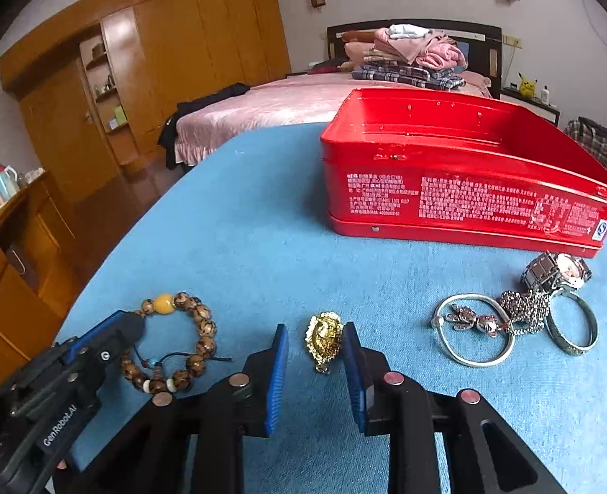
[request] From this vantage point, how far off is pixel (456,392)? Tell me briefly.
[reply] Looks like 87 mm.
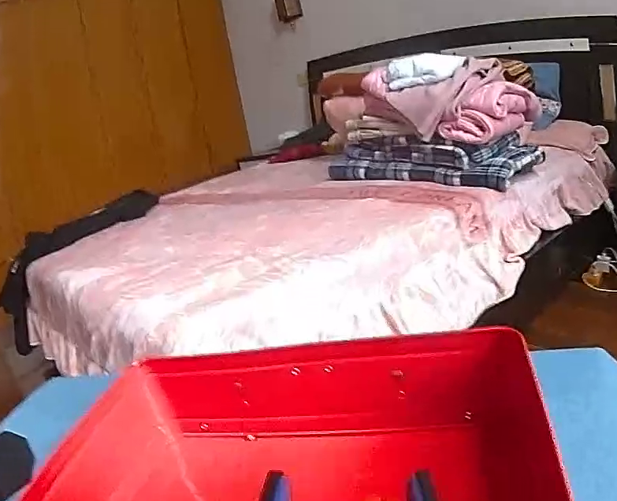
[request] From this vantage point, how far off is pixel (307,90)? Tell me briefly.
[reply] Looks like 3241 mm.
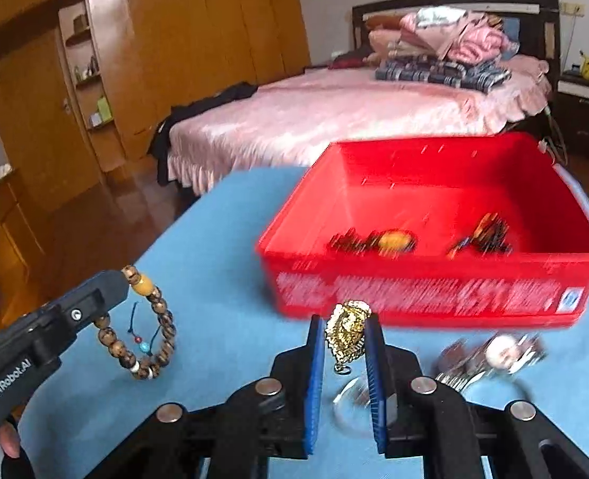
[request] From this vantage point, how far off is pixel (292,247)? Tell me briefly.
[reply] Looks like 278 mm.
